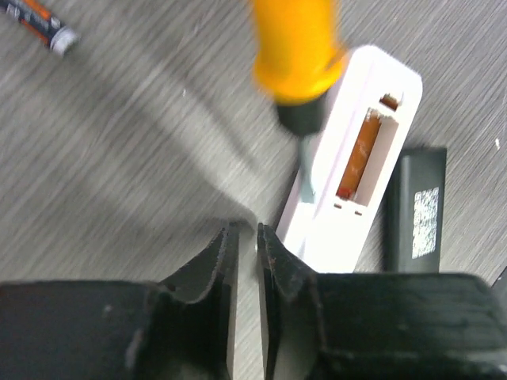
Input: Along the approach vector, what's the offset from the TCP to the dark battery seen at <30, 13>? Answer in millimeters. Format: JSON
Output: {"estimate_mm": 35}
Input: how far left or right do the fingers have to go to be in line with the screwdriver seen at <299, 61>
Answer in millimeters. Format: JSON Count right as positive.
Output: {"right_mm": 12}
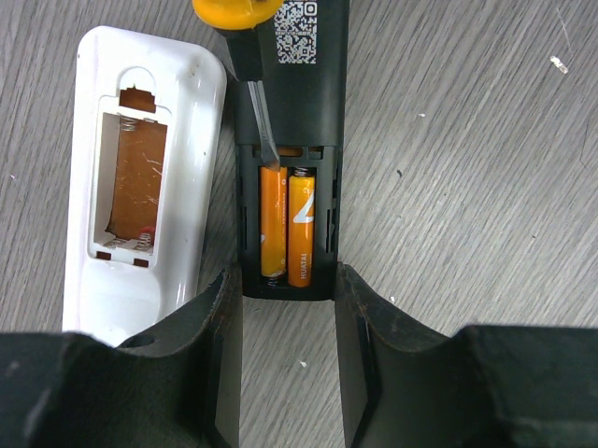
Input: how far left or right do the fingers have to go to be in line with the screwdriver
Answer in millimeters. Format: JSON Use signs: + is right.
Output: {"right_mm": -8}
